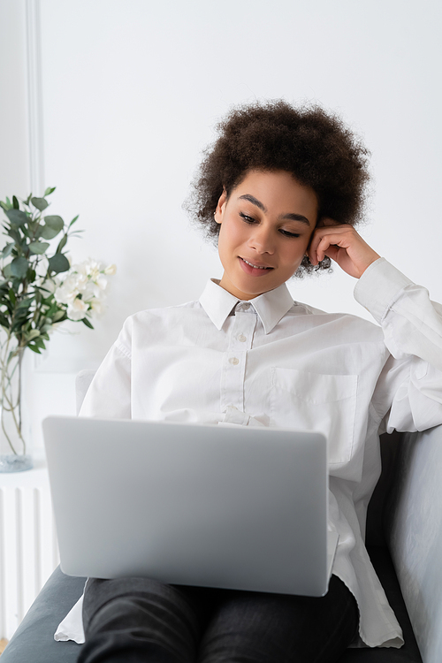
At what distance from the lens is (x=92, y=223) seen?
213cm

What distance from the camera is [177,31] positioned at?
6.64 ft

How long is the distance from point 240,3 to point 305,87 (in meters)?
0.38

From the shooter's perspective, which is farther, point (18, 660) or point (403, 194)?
point (403, 194)

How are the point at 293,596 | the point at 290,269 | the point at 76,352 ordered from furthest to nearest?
the point at 76,352
the point at 290,269
the point at 293,596

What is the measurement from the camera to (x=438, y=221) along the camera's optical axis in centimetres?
191

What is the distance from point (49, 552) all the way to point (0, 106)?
5.33 ft

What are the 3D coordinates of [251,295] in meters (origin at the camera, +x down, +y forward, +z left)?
(-0.08, 1.21, -0.06)

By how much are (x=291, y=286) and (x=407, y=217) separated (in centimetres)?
46

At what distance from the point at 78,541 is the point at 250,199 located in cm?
69

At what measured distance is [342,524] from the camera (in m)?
0.99

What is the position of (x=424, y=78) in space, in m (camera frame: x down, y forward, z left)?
(-0.84, 1.88, -0.67)

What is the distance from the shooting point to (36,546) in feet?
6.13

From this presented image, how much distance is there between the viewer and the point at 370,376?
42.9 inches

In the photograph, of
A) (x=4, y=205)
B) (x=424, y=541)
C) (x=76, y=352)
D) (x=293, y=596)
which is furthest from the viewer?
(x=76, y=352)

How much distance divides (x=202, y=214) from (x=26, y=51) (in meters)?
1.26

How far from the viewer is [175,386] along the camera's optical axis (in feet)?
3.59

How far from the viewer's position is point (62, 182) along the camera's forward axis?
84.7 inches

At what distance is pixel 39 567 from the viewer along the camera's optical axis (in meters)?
1.87

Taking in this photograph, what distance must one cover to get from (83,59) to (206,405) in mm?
1592

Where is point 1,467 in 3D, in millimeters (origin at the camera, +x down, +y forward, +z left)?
(458, 1925, 742)

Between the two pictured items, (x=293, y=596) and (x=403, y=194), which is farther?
(x=403, y=194)
